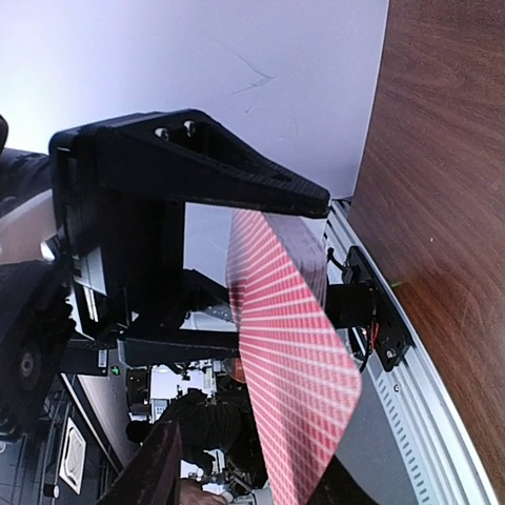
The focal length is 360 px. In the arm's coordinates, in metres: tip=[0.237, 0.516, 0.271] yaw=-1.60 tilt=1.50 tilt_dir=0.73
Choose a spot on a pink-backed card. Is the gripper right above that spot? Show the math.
Pink-backed card: pixel (302, 376)
Where the gripper would land: (232, 441)
Error right in the picture ≈ 0.023 m
Error up in the picture ≈ 0.018 m
Picture right, in the arm's axes = (cos(yaw), sin(yaw)) = (cos(-1.60), sin(-1.60)) = (-0.029, -1.000)
Picture up, in the arm's axes = (-sin(yaw), cos(yaw)) = (1.000, -0.029)
Move = error right × picture right + error up × picture up = 0.023 × (-0.029, -1.000) + 0.018 × (1.000, -0.029) = (0.017, -0.024) m
Goal = tip + move = (0.237, 0.516) + (0.017, -0.024) = (0.254, 0.492) m
Length of the move = √(0.017² + (-0.024)²) = 0.029 m
Lined up (within 0.02 m)? 0.029 ≥ 0.02, so no
